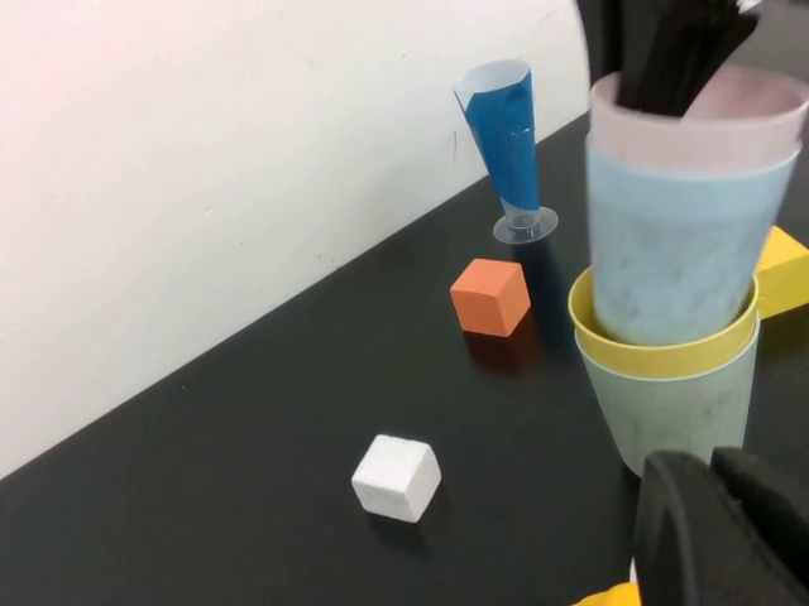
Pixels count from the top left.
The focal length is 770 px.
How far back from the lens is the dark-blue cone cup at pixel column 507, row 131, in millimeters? 535mm
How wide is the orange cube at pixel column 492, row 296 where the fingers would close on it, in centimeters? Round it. 5cm
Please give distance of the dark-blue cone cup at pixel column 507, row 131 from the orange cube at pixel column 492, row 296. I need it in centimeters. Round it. 13cm
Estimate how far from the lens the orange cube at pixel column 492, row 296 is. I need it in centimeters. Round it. 48cm
